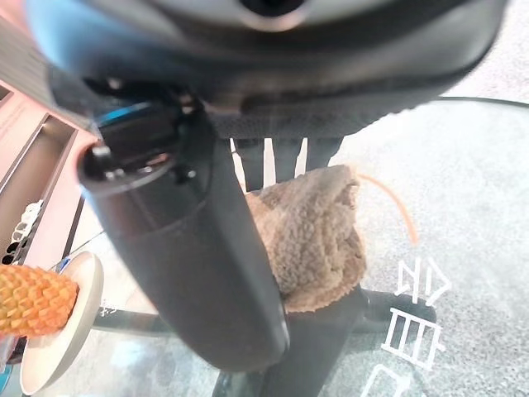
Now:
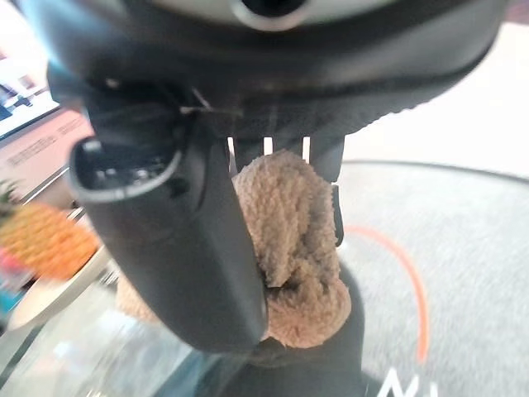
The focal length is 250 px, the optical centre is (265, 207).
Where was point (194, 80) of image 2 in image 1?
on the gripper
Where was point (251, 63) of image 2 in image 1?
on the gripper
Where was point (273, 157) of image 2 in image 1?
moved
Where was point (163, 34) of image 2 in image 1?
on the gripper
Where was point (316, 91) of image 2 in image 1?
on the gripper
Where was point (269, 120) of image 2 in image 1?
on the gripper
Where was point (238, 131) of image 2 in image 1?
on the gripper
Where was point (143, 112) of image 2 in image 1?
on the gripper
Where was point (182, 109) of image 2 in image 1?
on the gripper
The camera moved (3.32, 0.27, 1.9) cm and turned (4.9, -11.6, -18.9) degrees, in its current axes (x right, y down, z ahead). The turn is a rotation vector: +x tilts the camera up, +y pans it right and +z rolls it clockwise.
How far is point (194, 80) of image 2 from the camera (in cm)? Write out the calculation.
Same point in image 1: it moves with the camera, so can't triangulate
Estimated depth ≈ 4.7 cm
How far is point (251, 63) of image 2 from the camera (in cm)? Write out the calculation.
Same point in image 1: it moves with the camera, so can't triangulate
Estimated depth ≈ 4.5 cm
